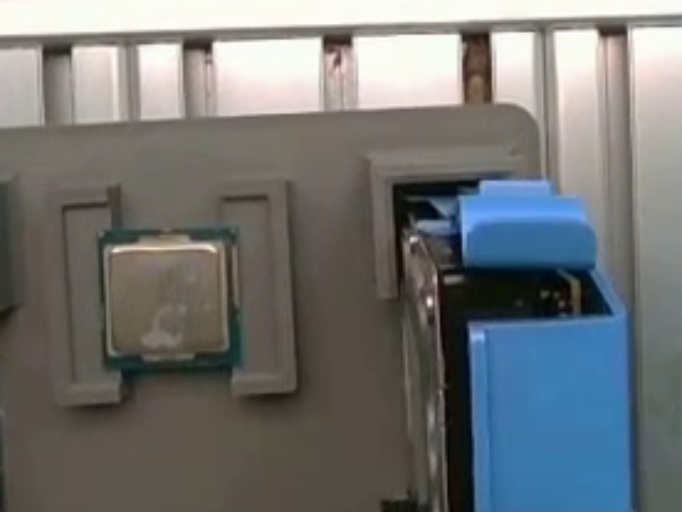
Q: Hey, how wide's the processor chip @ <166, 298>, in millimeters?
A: Approx. 35 mm.
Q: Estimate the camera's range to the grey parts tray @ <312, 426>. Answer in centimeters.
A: Approx. 27.3 cm.
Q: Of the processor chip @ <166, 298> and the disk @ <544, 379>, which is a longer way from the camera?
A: The processor chip.
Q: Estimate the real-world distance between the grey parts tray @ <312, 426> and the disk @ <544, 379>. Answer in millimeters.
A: Approx. 163 mm.
